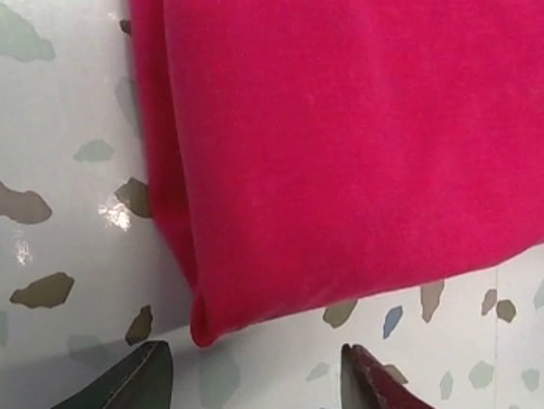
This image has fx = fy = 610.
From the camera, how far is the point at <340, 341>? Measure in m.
About 0.185 meters.
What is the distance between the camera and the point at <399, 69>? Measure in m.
About 0.154 meters.
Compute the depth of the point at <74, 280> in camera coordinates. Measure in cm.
About 13.8 centimeters.
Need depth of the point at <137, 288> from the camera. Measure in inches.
About 5.8 inches.
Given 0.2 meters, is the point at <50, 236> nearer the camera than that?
Yep.
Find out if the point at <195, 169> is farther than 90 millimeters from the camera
Yep.
